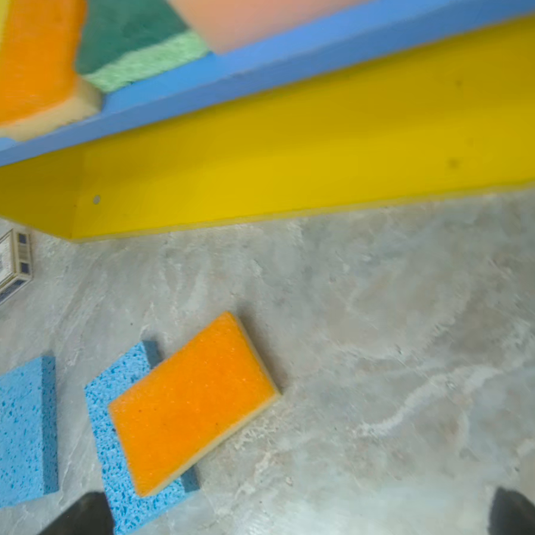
(1) What's the minimum gripper opening that fits around the orange sponge at x=201, y=395?
Solution: 0.072 m.
(2) How far is the light blue sponge at x=26, y=388 located from the orange sponge at x=201, y=395?
Solution: 0.226 m.
(3) For the green sponge at x=137, y=40 and the small printed box, which is farther from the camera?
Solution: The small printed box.
(4) Estimate the distance that separates the small printed box at x=2, y=268 and the green sponge at x=137, y=40.
Solution: 0.389 m.
(5) depth of the orange sponge at x=201, y=395
Solution: 0.282 m.
